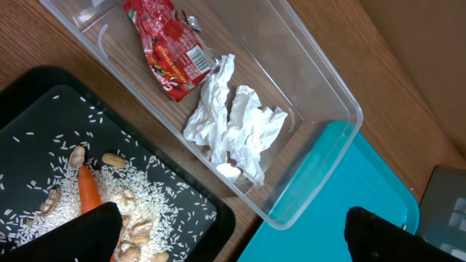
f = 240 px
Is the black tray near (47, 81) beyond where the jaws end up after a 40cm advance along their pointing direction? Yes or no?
No
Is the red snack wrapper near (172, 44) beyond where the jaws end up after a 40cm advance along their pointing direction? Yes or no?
No
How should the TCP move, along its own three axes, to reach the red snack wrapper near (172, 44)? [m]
0.073m left, 0.042m up, 0.227m forward
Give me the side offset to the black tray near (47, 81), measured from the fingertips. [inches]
7.8in left
